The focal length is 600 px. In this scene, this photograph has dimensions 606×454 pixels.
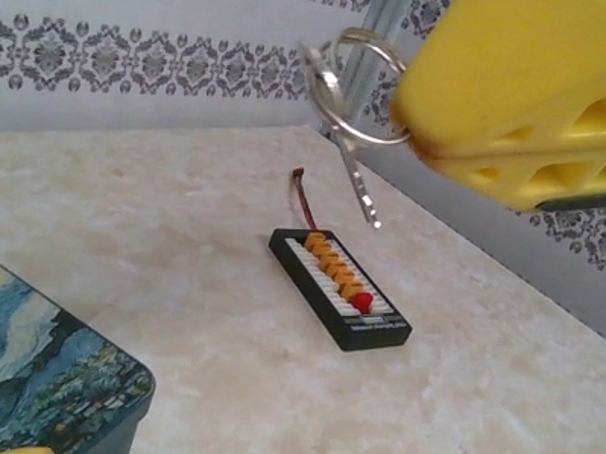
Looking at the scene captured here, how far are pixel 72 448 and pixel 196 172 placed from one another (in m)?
0.433

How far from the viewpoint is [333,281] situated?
0.513 meters

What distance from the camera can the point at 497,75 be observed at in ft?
0.304

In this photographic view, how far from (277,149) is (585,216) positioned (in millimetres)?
384

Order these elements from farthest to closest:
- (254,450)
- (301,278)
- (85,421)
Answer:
(301,278) → (254,450) → (85,421)

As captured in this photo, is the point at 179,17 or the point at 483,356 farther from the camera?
the point at 179,17

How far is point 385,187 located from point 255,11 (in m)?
0.271

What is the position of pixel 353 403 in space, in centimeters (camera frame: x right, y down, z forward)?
(3.5, 12.5, 41.8)

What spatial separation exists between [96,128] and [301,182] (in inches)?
9.29

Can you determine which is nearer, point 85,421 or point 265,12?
point 85,421

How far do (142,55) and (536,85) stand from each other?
2.006 ft

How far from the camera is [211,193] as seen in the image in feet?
1.987

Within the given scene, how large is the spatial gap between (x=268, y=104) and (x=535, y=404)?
20.16 inches

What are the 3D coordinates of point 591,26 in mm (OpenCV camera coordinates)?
(40, -28, 85)

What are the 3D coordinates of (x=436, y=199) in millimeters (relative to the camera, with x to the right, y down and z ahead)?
(188, -38, 851)

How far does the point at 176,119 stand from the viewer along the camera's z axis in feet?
2.367

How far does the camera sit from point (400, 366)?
0.475m

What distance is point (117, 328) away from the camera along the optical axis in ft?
1.302

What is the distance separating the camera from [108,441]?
0.798 ft

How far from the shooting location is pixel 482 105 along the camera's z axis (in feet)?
0.309

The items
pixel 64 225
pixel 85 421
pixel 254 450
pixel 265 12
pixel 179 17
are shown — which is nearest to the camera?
pixel 85 421

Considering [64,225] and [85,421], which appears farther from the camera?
[64,225]

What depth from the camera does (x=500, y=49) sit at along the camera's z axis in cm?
9.2
